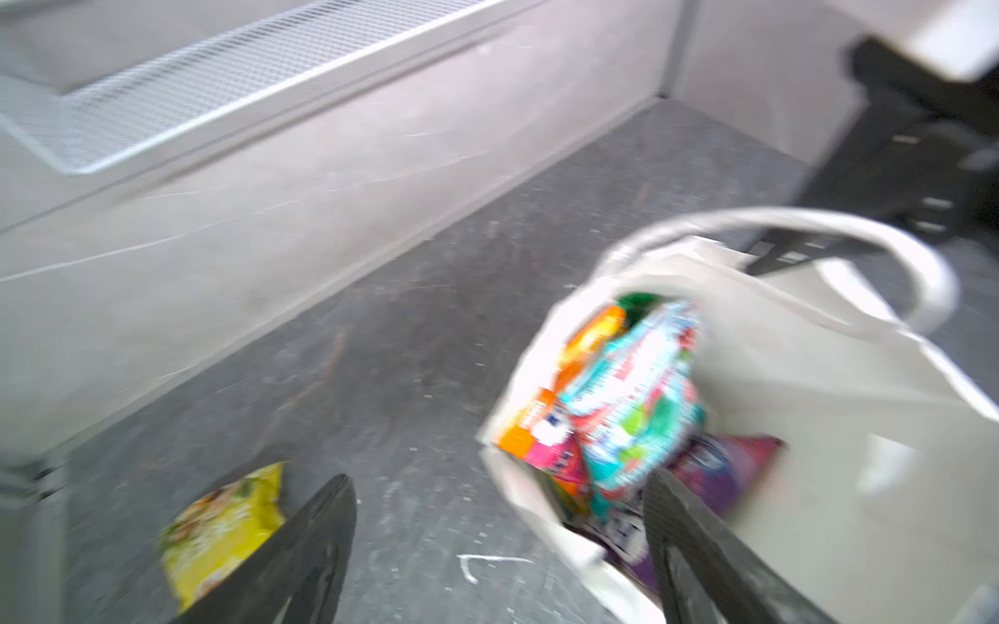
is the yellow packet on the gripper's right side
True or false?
false
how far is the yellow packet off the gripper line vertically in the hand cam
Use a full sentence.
In the wrist camera image, the vertical offset of the yellow packet from the gripper's pointing line is 9.2 inches down.
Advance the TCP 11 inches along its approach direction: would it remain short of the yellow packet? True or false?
false
